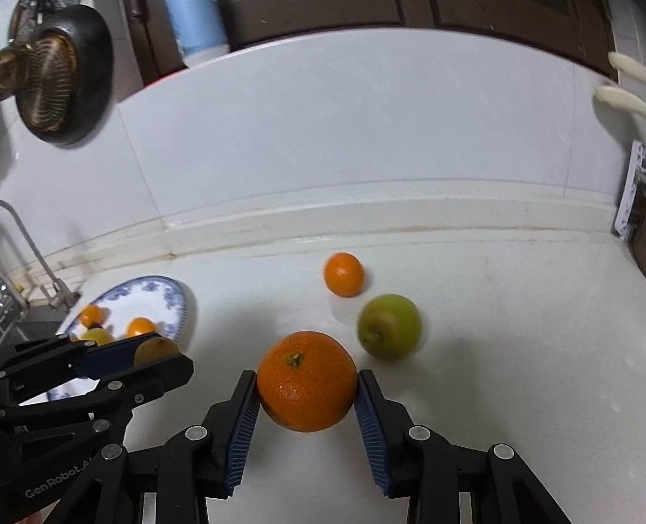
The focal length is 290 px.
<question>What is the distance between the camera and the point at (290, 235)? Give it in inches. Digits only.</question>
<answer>15</answer>
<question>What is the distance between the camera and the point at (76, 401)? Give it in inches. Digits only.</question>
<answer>3</answer>
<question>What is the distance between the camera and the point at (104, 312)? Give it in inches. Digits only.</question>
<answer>12</answer>
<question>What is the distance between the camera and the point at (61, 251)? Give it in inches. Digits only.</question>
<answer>17</answer>
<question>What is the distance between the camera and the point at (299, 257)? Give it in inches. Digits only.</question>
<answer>14</answer>
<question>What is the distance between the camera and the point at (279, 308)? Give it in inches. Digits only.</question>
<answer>11</answer>
